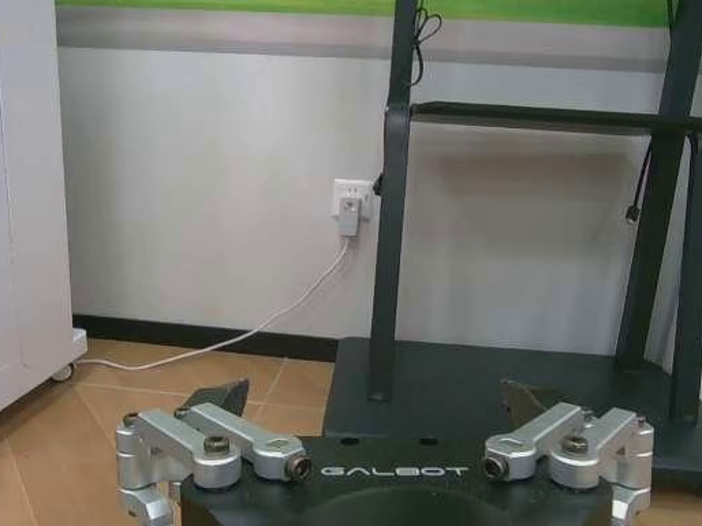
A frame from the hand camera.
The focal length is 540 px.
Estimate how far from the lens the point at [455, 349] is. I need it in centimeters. 119.4 cm
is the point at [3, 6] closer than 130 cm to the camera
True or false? true
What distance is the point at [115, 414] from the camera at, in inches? 39.3 in
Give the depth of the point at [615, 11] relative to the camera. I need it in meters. 1.080 m
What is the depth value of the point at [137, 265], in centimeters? 129.6 cm
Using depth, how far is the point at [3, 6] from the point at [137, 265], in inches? 24.7 in
